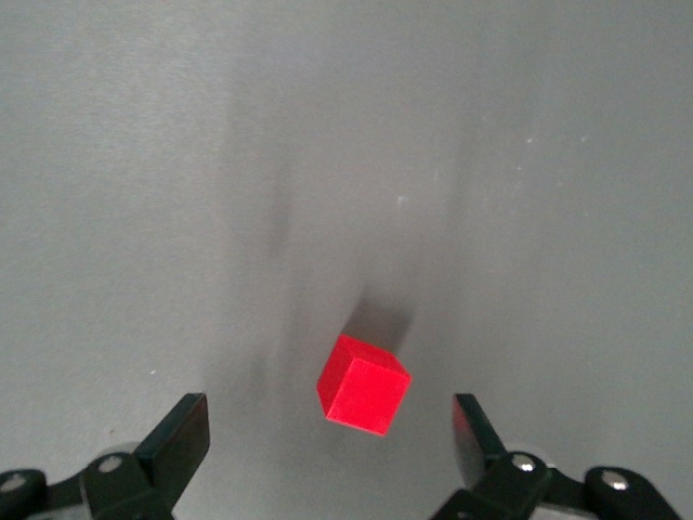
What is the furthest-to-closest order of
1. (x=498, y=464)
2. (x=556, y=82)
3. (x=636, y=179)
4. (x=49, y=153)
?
(x=636, y=179) → (x=556, y=82) → (x=49, y=153) → (x=498, y=464)

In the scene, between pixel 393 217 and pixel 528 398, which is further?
pixel 528 398

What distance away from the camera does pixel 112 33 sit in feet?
0.63

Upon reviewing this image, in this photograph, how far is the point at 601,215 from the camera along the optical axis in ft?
0.87

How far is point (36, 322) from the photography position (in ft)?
0.68

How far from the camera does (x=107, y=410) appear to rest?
22.0cm

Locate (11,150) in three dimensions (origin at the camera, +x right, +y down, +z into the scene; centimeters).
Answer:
(-15.6, -5.2, 19.2)

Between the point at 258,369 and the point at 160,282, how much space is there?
0.07 m

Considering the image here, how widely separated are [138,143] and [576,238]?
0.844 ft

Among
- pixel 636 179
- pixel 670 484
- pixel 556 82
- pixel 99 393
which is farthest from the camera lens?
pixel 670 484

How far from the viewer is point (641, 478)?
0.10 metres

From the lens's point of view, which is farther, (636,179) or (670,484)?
(670,484)

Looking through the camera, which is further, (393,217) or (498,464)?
(393,217)

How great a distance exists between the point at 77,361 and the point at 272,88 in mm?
171

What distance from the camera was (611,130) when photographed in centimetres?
25.6

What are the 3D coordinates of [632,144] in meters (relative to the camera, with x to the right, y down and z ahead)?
(0.178, -0.074, 0.261)

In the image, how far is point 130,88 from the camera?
0.651ft

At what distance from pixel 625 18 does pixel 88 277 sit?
33.3cm

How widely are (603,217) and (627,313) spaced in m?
0.07

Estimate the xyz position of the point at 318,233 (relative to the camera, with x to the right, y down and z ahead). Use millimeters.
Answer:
(-17, -15, 228)

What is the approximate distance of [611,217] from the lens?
0.27m

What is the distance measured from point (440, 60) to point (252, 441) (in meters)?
0.24

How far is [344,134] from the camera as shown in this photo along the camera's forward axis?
223 mm
